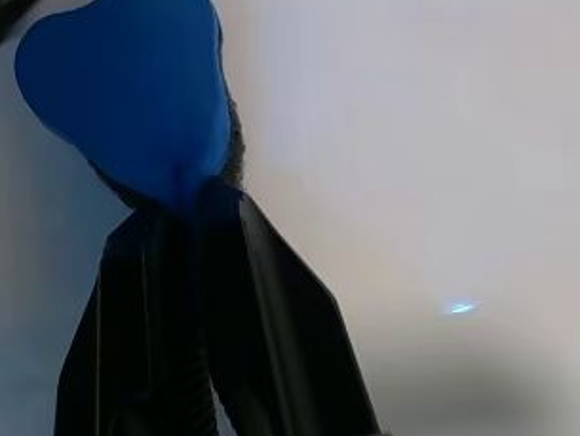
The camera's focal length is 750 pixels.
How far do you reckon the blue eraser at pixel (x=124, y=75) is from point (x=270, y=256)? Measure in meters. Around 0.046 meters, point to point.
Of the two, the blue eraser at pixel (x=124, y=75) and point (x=270, y=256), which is closest to the camera? Point (x=270, y=256) is the nearer one.
Nearer to camera: point (x=238, y=360), or point (x=206, y=18)? Point (x=238, y=360) is closer to the camera.
Is it the case that point (x=527, y=257) is closer to the camera than point (x=135, y=82)? (Y/N) N
Please report the distance between the lens and point (x=575, y=168). Measure in meters. Maybe 0.168 meters.
